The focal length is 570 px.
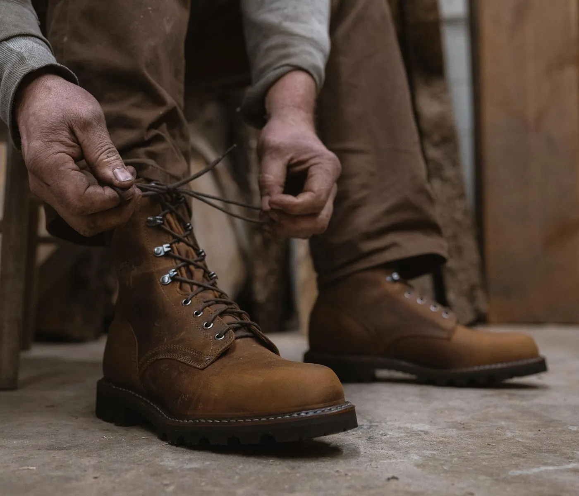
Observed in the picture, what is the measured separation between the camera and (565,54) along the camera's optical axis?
229 centimetres

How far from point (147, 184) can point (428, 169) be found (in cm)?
166

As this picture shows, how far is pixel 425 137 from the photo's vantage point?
7.23 feet

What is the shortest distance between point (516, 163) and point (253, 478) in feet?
6.91

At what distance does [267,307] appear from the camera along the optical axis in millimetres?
2191

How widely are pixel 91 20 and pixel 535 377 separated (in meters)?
0.98

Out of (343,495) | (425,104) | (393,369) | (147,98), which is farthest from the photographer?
(425,104)

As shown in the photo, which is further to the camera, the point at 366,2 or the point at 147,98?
the point at 366,2

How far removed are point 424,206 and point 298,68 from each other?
355 millimetres

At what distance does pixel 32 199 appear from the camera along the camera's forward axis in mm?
1297

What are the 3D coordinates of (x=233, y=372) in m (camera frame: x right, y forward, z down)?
(-0.06, 0.61, 0.13)

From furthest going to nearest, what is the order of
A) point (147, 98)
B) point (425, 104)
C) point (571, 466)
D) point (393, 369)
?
point (425, 104) > point (393, 369) > point (147, 98) > point (571, 466)

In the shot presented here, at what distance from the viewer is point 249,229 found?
2283 mm

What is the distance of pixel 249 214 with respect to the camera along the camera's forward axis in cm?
228

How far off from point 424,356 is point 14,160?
2.62ft

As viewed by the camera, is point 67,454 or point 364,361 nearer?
point 67,454

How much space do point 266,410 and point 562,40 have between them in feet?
7.53

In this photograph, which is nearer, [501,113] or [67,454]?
[67,454]

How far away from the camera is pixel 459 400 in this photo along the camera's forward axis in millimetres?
877

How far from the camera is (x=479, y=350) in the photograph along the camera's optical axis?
0.97m

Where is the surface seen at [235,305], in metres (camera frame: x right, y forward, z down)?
(-0.07, 0.72, 0.07)

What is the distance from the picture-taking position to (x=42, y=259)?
6.02 ft

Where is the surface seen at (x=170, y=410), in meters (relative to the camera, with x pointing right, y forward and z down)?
(-0.13, 0.64, 0.18)
